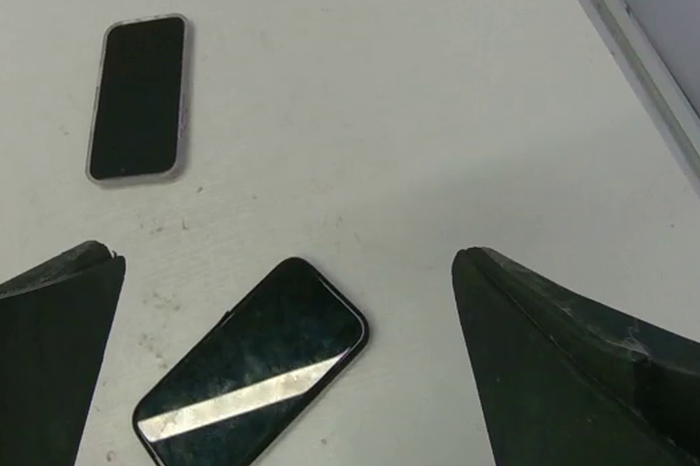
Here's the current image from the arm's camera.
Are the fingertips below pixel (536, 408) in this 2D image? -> No.
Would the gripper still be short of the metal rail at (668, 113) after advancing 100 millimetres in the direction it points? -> Yes.
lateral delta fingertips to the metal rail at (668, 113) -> 259 millimetres right.
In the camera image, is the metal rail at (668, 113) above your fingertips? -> Yes.
